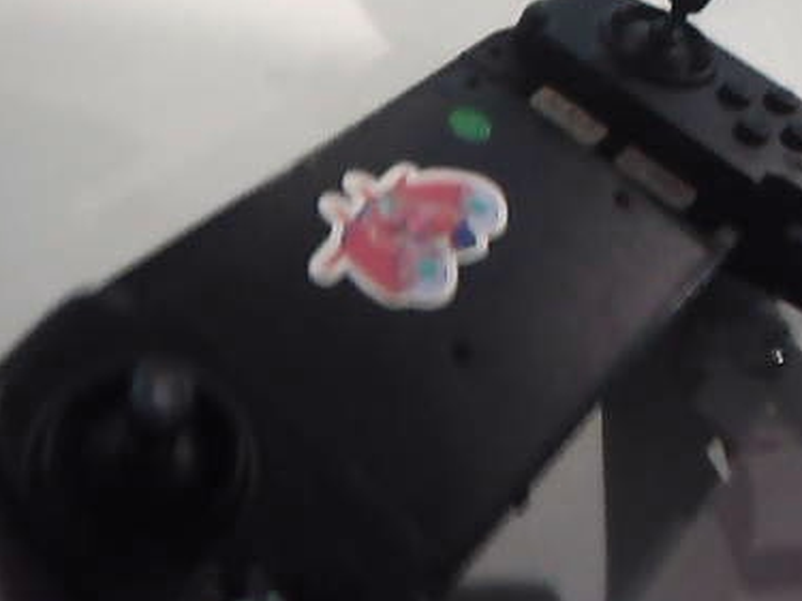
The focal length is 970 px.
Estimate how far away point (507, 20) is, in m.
0.308
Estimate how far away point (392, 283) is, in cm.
19.7
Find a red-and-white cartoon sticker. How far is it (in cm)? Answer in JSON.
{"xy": [415, 223], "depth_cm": 20.9}
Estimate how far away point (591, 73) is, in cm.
24.5
